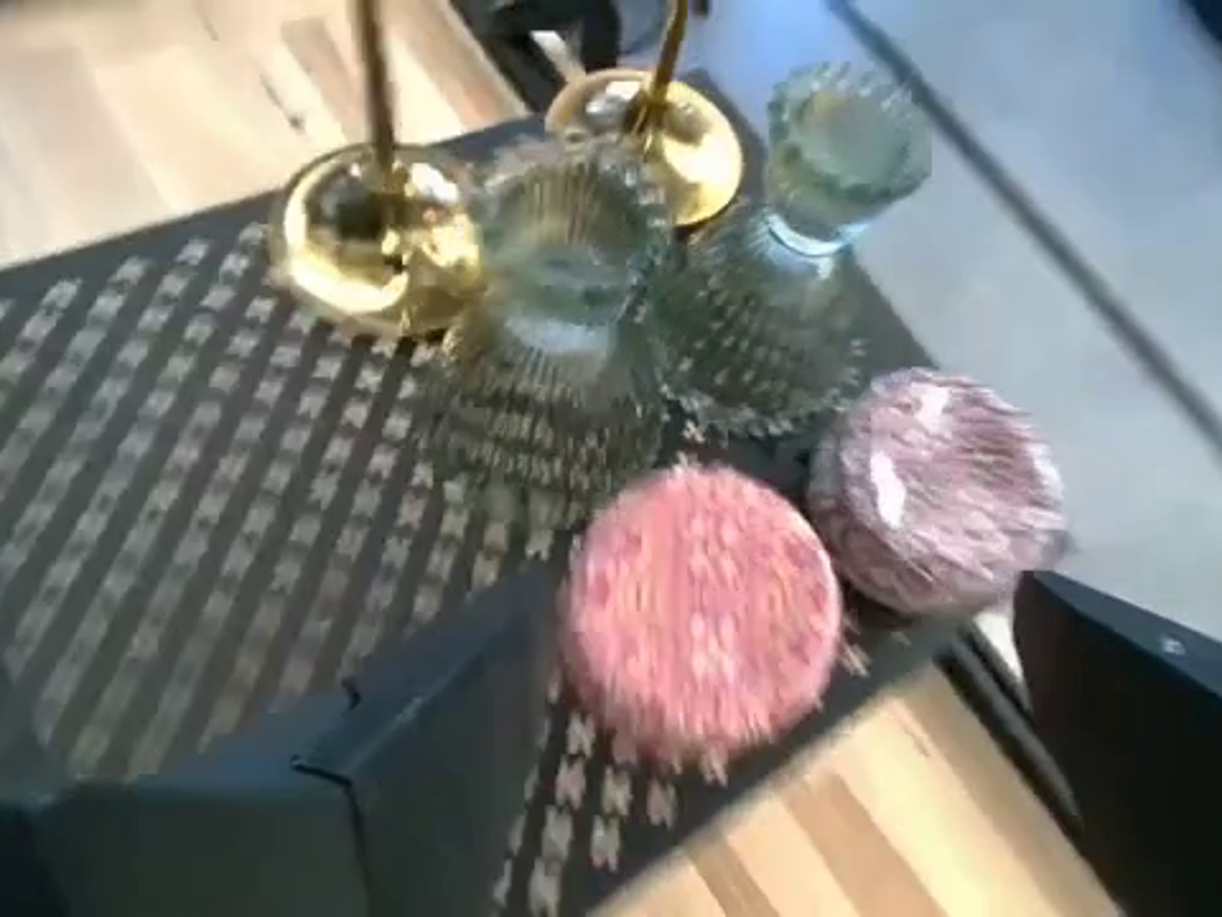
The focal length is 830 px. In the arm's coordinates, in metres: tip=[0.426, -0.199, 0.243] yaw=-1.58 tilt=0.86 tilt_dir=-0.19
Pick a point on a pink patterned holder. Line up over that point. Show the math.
Pink patterned holder: at (698, 599)
Spot straight below the gripper: (704, 705)
Gap right in the picture ≈ -0.001 m
Gap up in the picture ≈ 0.022 m
Picture right, in the arm's axes = (cos(yaw), sin(yaw)) = (cos(-1.58), sin(-1.58)) = (-0.009, -1.000)
Picture up, in the arm's axes = (-sin(yaw), cos(yaw)) = (1.000, -0.009)
Move = gap right × picture right + gap up × picture up = -0.001 × (-0.009, -1.000) + 0.022 × (1.000, -0.009) = (0.022, 0.001) m
Goal = tip + move = (0.426, -0.199) + (0.022, 0.001) = (0.448, -0.198) m
Distance to move = √(0.022² + 0.001²) = 0.022 m
Lined up already (within 0.02 m)? 0.022 ≥ 0.02, so no
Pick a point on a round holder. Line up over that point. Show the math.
Round holder: at (378, 250)
Spot straight below the gripper: (704, 705)
Gap right in the picture ≈ -0.089 m
Gap up in the picture ≈ 0.122 m
Picture right, in the arm's axes = (cos(yaw), sin(yaw)) = (cos(-1.58), sin(-1.58)) = (-0.009, -1.000)
Picture up, in the arm's axes = (-sin(yaw), cos(yaw)) = (1.000, -0.009)
Move = gap right × picture right + gap up × picture up = -0.089 × (-0.009, -1.000) + 0.122 × (1.000, -0.009) = (0.123, 0.088) m
Goal = tip + move = (0.426, -0.199) + (0.123, 0.088) = (0.549, -0.111) m
Distance to move = √(0.123² + 0.088²) = 0.151 m
Lined up already (within 0.02 m)? 0.151 ≥ 0.02, so no
